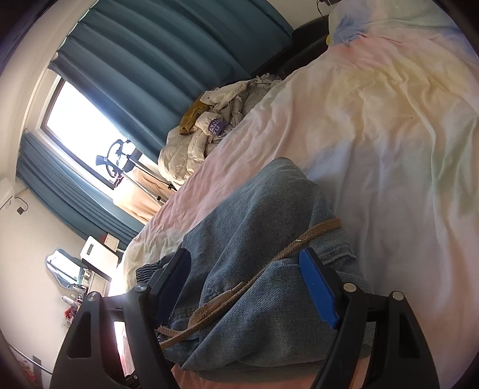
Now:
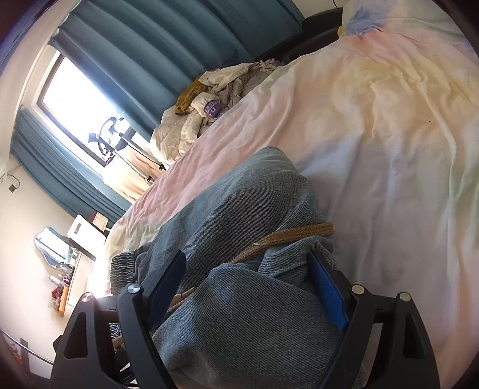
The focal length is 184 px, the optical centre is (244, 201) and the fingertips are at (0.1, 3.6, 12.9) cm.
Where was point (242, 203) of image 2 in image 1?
[270, 207]
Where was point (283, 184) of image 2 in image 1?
[299, 190]
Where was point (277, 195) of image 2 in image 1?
[296, 198]
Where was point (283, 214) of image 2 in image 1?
[303, 214]
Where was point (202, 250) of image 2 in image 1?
[242, 250]
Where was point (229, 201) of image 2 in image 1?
[258, 206]
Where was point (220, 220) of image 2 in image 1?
[254, 223]
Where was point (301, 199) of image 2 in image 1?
[316, 201]
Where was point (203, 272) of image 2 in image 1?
[247, 268]
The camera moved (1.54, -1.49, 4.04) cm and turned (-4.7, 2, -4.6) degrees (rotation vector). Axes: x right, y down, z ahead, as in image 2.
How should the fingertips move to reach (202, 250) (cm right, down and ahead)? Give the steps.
Same point in image 1: (242, 250)
Lens distortion: too large to triangulate
Depth ≈ 14.4 cm
Right of the camera ≈ -3.4 cm
Down from the camera ≈ 4.1 cm
From the fingertips = (right, down, depth) - fingertips = (-3.4, 4.1, 14.4) - (0.1, 3.6, 12.9) = (-3.5, 0.5, 1.5) cm
If I closed now, would that point be between the fingertips? maybe
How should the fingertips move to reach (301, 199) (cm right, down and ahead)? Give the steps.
Same point in image 1: (316, 201)
Lens distortion: small
Corrected for the turn = (316, 201) rotated by (4.7, -2, 4.6) degrees = (309, 191)
Disparity in x = 309 - 301 = 8 px, too small to triangulate
Depth ≈ 15.0 cm
Right of the camera ≈ 4.8 cm
Down from the camera ≈ -0.1 cm
From the fingertips = (right, down, depth) - fingertips = (4.8, -0.1, 15.0) - (0.1, 3.6, 12.9) = (4.7, -3.7, 2.1) cm
If I closed now, would that point be between the fingertips? no
